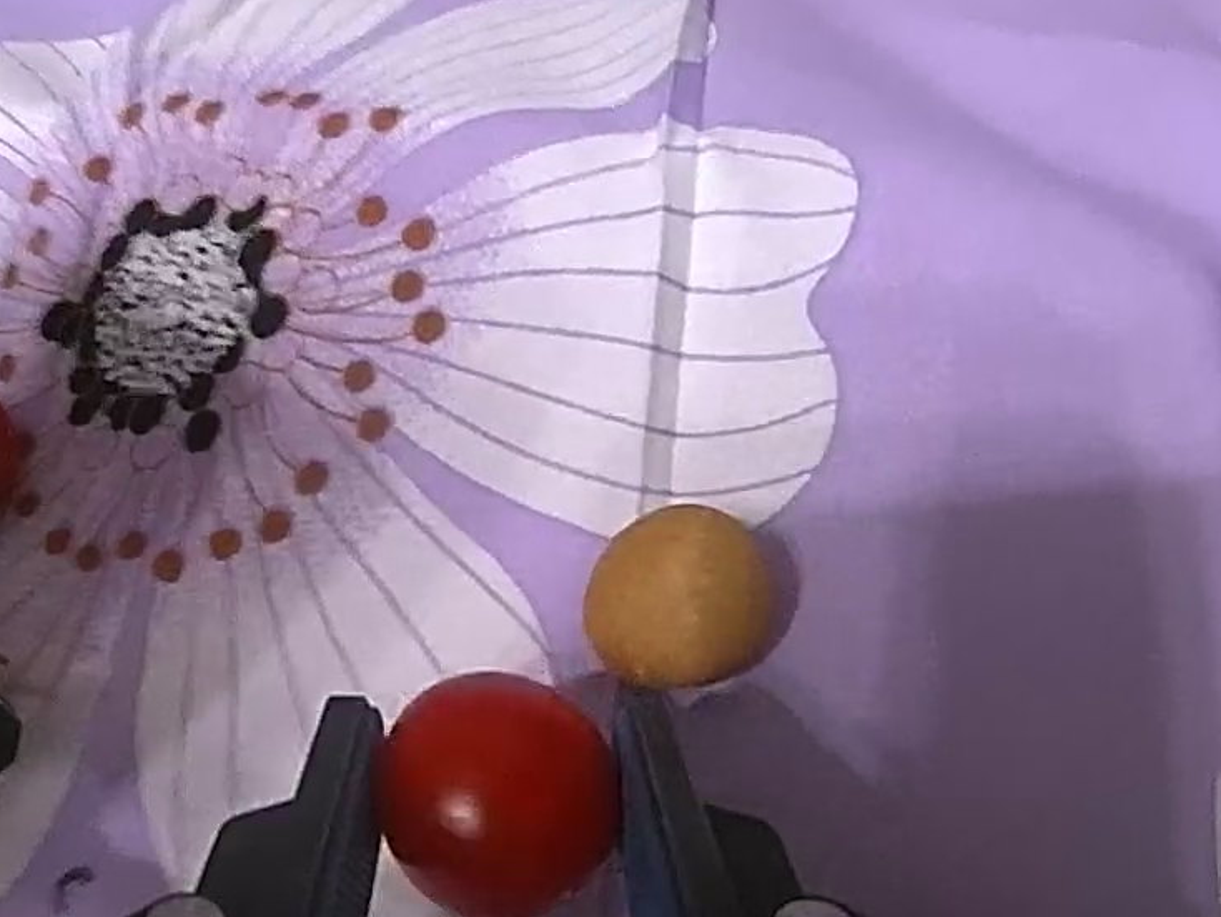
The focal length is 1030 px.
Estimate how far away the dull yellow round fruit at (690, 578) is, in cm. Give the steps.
Physical size ≈ 2.6 cm
Endpoints: (690, 505), (690, 691)
Size in pixels = 691 - 505 = 186 px
Depth = focal length * physical size / size in pixels = 1030 * 2.6 / 186 = 14.4 cm
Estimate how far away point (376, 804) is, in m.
0.110
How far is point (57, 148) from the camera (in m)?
0.188
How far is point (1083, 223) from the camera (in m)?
0.153
